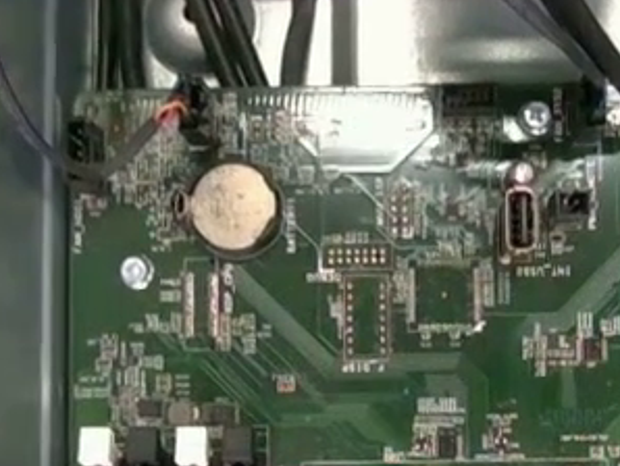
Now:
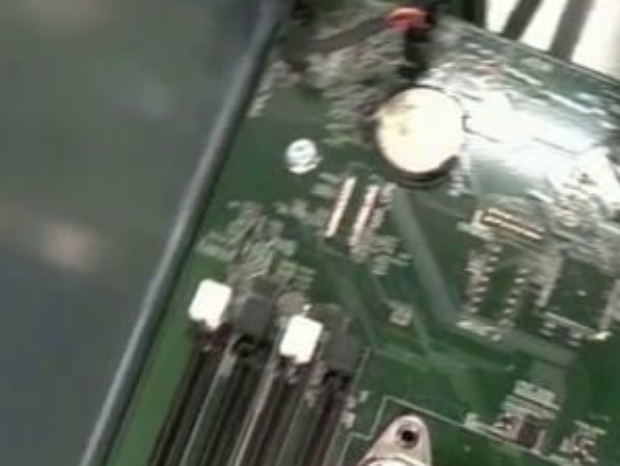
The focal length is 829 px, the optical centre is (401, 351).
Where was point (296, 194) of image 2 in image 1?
[145, 310]
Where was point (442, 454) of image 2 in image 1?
out of view
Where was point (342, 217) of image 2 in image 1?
[195, 314]
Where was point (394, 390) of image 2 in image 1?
[307, 454]
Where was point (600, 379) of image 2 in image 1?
[493, 368]
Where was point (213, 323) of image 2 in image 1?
[107, 464]
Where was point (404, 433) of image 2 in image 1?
out of view
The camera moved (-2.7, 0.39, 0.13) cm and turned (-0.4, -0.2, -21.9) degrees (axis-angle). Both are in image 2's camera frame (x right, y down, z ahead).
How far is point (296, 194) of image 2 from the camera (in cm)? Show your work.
Match in image 1: (145, 310)
Lens distortion: small
Without the rotation = (145, 310) rotated by (0.4, 0.2, 21.9) degrees = (183, 212)
Parallax in x = 183 − 296 = -113 px
Pixels from centre = 183 − 401 = -218 px
Depth = (focal length × move right − pixels from centre × move ahead) ÷ parallax = (829 × (-2.7) − (-218) × 0.13) ÷ (-113) = (-2238.3 − (-28.34)) ÷ (-113) = -2209.96 ÷ (-113) = 19.6 cm
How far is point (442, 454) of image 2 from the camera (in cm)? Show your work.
Match in image 1: out of view, so can't triangulate
Depth by eye ≈ 19.1 cm
